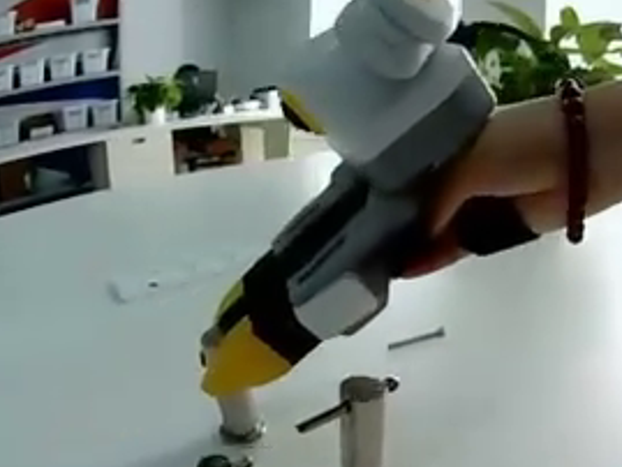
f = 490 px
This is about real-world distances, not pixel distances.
dist point (112, 250) to point (31, 167): 4.32 m.
viewer distance to point (357, 320): 0.20 m.
point (232, 190) or point (35, 84) nearer camera: Point (232, 190).
d(point (232, 190), point (91, 58)): 4.52 m.
point (31, 167) distance from viewpoint: 4.09 m.
